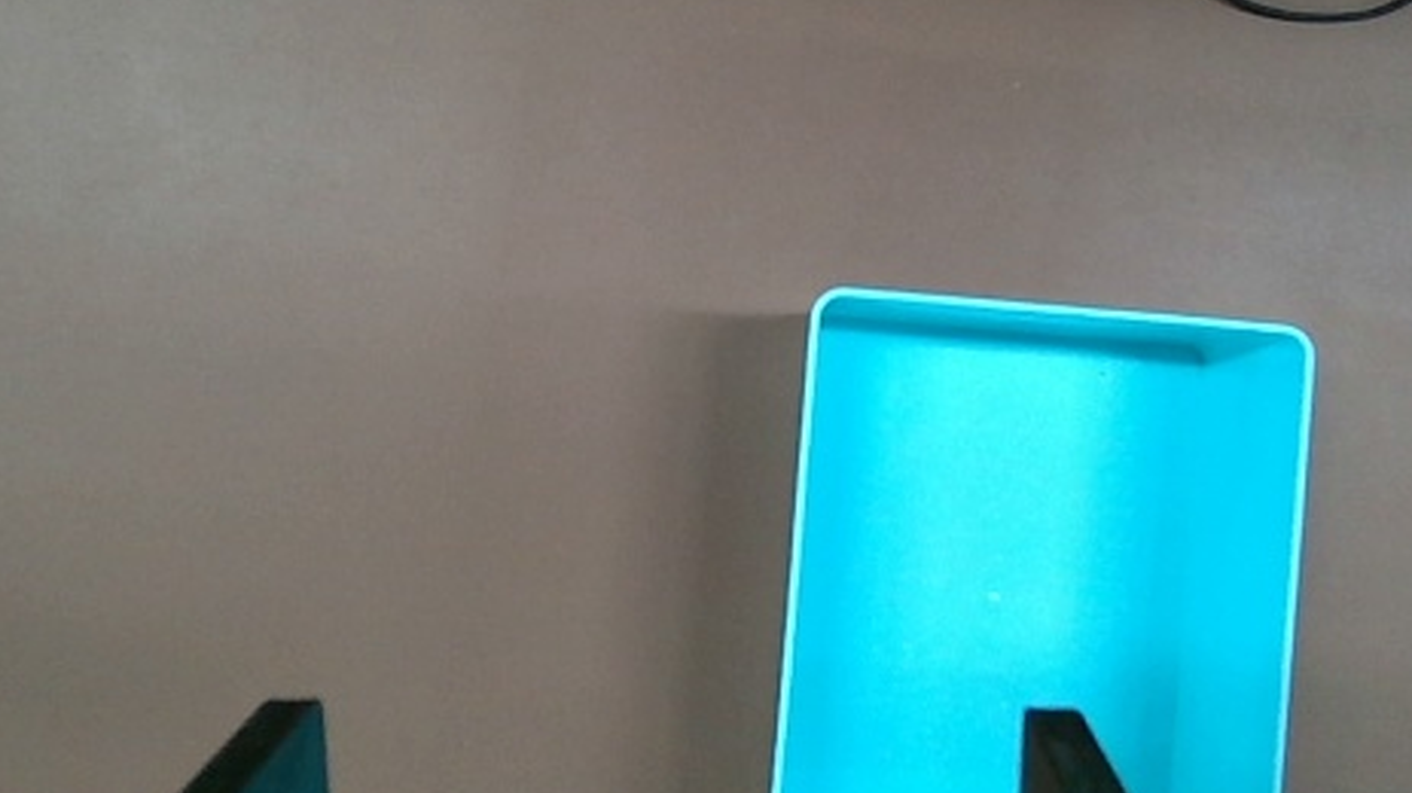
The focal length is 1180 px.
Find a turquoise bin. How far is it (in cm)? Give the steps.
Location: (1050, 498)
Opposite edges: (788, 631), (1289, 673)
Apparent span = √((1289 - 788)² + (673 - 631)²) = 503 px
Actual span ≈ 25.1 cm
Distance = focal length × actual span / apparent span = 1180 × 25.1 / 503 = 58.9 cm
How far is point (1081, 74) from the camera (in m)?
0.66
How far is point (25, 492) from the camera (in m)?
0.62
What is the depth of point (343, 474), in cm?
63.4
